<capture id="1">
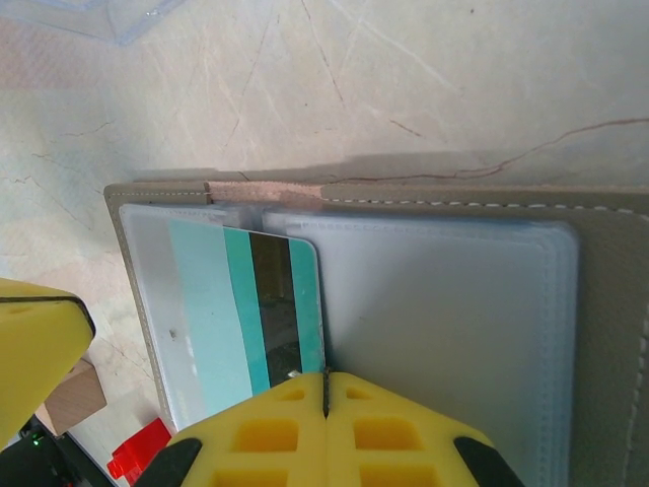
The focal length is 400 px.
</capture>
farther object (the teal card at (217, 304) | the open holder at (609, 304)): The teal card
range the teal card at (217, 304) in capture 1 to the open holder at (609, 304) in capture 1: 9cm
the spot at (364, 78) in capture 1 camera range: 8cm
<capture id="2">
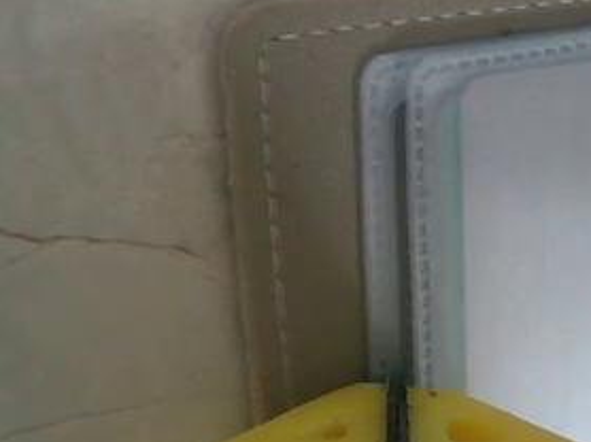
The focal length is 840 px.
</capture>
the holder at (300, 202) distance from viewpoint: 9cm
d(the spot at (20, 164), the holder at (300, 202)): 3cm
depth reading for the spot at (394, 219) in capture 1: 8cm
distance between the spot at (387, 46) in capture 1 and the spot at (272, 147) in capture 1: 4cm
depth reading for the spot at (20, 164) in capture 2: 8cm
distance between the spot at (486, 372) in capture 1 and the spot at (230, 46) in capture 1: 9cm
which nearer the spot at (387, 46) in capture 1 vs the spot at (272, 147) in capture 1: The spot at (387, 46) in capture 1
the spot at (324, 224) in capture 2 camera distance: 9cm
